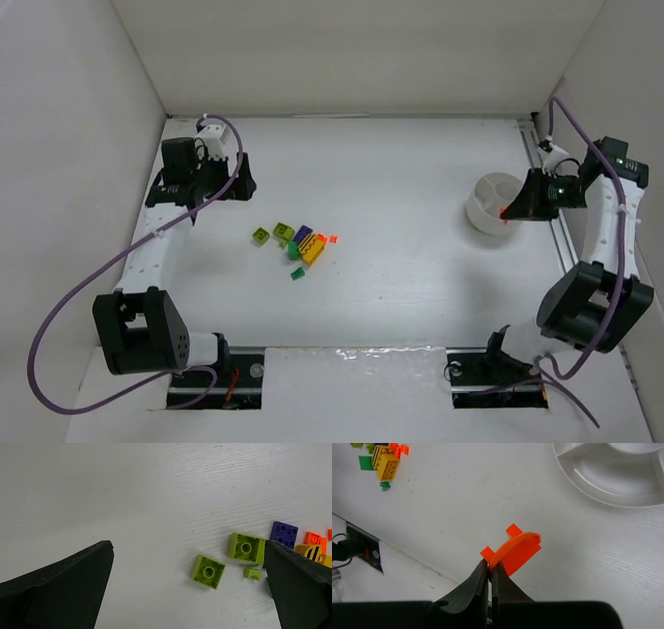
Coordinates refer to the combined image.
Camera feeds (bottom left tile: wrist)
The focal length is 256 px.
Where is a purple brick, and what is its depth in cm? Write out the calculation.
Location: (284, 532)
Endpoints: (271, 531), (296, 538)
Size in pixels = sqrt((296 - 271)**2 + (538 - 531)**2) = 26 px
Actual size ~ 3.5 cm
Distance = focal length * actual size / size in pixels = 256 * 3.5 / 26 = 34.5 cm
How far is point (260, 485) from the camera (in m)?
0.335
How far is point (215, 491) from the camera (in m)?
0.324
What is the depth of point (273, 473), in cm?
33.9
